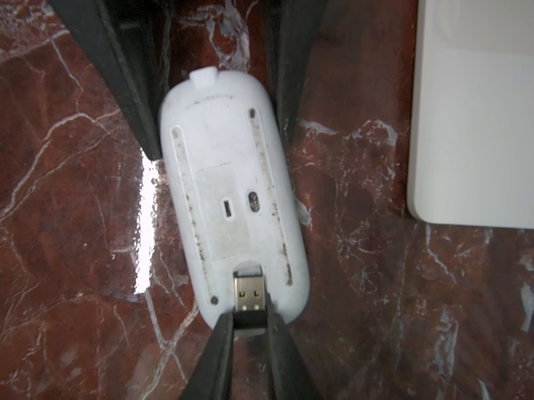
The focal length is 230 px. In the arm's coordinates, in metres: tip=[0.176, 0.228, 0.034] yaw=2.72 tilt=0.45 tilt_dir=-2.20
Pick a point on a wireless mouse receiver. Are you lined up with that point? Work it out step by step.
Wireless mouse receiver: at (249, 294)
Spot straight below the gripper: (250, 324)
Error right in the picture ≈ -0.001 m
Error up in the picture ≈ 0.014 m
Picture right, in the arm's axes = (cos(yaw), sin(yaw)) = (cos(2.72), sin(2.72)) = (-0.912, 0.409)
Picture up, in the arm's axes = (-sin(yaw), cos(yaw)) = (-0.409, -0.912)
Move = error right · picture right + error up · picture up = -0.001 · (-0.912, 0.409) + 0.014 · (-0.409, -0.912) = (-0.005, -0.013) m
Target = tip + move = (0.176, 0.228) + (-0.005, -0.013) = (0.171, 0.215) m
Distance to move = √((-0.005)² + (-0.013)²) = 0.014 m
Lined up (within 0.02 m)? 0.014 < 0.02, so yes
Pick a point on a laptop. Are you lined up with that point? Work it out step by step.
Laptop: at (495, 138)
Spot straight below the gripper: (250, 324)
Error right in the picture ≈ 0.131 m
Error up in the picture ≈ 0.080 m
Picture right, in the arm's axes = (cos(yaw), sin(yaw)) = (cos(2.72), sin(2.72)) = (-0.912, 0.409)
Picture up, in the arm's axes = (-sin(yaw), cos(yaw)) = (-0.409, -0.912)
Move = error right · picture right + error up · picture up = 0.131 · (-0.912, 0.409) + 0.080 · (-0.409, -0.912) = (-0.152, -0.019) m
Target = tip + move = (0.176, 0.228) + (-0.152, -0.019) = (0.024, 0.209) m
Distance to move = √((-0.152)² + (-0.019)²) = 0.153 m
Lined up (within 0.02 m)? 0.153 ≥ 0.02, so no
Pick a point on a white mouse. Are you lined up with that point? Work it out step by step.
White mouse: at (229, 166)
Spot straight below the gripper: (250, 324)
Error right in the picture ≈ -0.009 m
Error up in the picture ≈ 0.063 m
Picture right, in the arm's axes = (cos(yaw), sin(yaw)) = (cos(2.72), sin(2.72)) = (-0.912, 0.409)
Picture up, in the arm's axes = (-sin(yaw), cos(yaw)) = (-0.409, -0.912)
Move = error right · picture right + error up · picture up = -0.009 · (-0.912, 0.409) + 0.063 · (-0.409, -0.912) = (-0.018, -0.061) m
Target = tip + move = (0.176, 0.228) + (-0.018, -0.061) = (0.158, 0.167) m
Distance to move = √((-0.018)² + (-0.061)²) = 0.064 m
Lined up (within 0.02 m)? 0.064 ≥ 0.02, so no
